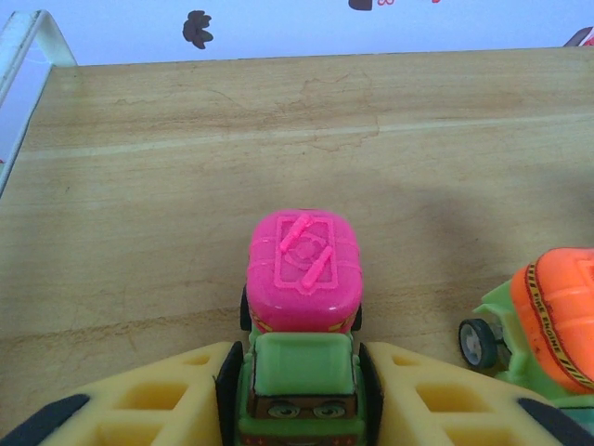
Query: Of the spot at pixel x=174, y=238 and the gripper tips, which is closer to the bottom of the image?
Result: the gripper tips
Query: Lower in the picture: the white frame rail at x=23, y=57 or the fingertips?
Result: the fingertips
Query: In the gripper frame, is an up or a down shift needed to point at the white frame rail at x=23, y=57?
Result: up
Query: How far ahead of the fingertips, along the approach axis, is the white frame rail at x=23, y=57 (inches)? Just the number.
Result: 2.9
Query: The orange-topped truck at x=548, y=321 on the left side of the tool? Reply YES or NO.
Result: NO
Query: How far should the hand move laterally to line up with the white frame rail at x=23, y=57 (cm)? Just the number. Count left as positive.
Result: 10.2
